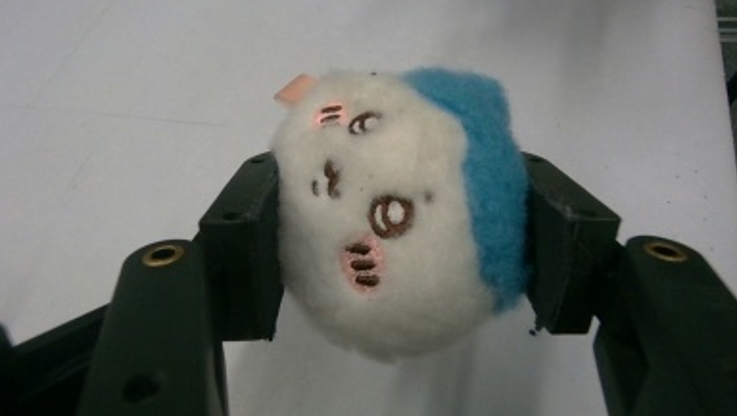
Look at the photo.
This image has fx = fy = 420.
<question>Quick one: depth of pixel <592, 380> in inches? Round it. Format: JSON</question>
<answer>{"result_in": 5}</answer>
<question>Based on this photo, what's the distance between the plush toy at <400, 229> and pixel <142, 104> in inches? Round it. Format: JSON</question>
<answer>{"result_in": 8}</answer>
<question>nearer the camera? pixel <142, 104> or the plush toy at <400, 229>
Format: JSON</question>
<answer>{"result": "plush toy at <400, 229>"}</answer>
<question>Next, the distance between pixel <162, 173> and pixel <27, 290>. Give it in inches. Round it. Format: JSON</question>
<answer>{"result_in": 3}</answer>
